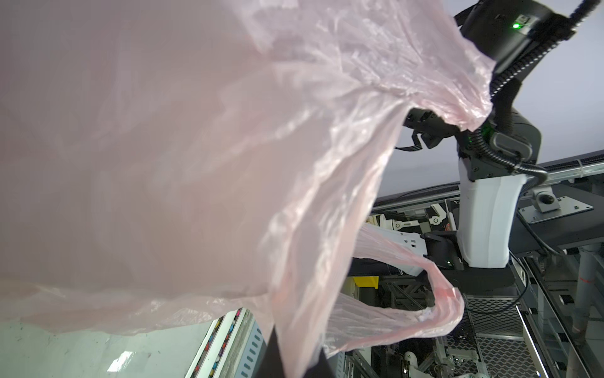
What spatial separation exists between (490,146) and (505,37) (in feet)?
0.31

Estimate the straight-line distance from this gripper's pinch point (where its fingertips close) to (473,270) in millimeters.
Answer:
387

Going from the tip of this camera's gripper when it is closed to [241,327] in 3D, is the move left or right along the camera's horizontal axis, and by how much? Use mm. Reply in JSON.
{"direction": "left", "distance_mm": 102}

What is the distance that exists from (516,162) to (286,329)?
296 mm

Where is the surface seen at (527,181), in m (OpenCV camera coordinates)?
(0.272, -0.005, 0.250)

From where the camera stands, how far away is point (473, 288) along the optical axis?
0.34 m

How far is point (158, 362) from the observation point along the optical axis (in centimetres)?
27.8

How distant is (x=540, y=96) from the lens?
1.518ft

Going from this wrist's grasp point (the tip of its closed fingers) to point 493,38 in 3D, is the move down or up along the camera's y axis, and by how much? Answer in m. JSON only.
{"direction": "up", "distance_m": 0.176}

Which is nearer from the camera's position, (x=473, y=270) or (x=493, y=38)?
(x=493, y=38)

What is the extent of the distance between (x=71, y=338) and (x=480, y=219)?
0.51 m

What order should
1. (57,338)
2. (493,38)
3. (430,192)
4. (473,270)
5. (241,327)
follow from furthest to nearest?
(430,192), (241,327), (473,270), (57,338), (493,38)

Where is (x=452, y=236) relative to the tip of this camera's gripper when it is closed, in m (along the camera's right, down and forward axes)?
(0.293, 0.037, 0.304)

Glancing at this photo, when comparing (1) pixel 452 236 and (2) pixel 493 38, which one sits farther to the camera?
(1) pixel 452 236

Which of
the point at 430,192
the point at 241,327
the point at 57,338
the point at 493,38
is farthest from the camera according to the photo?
the point at 430,192

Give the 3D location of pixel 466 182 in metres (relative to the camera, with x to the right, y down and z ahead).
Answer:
(0.223, -0.005, 0.278)

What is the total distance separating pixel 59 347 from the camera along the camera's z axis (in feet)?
0.70

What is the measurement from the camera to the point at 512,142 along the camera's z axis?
0.715ft

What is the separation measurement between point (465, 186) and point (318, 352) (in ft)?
1.05

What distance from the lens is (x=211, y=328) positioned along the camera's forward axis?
13.63 inches

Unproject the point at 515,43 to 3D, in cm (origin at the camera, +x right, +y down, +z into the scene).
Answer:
(19.6, -11.9, 19.0)

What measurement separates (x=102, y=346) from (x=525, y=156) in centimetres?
50.1

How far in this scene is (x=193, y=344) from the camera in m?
0.32

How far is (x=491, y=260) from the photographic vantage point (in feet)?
1.06

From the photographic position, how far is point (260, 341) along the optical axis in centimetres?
41.7

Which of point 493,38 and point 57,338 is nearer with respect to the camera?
point 493,38

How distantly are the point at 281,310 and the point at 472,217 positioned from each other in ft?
1.08
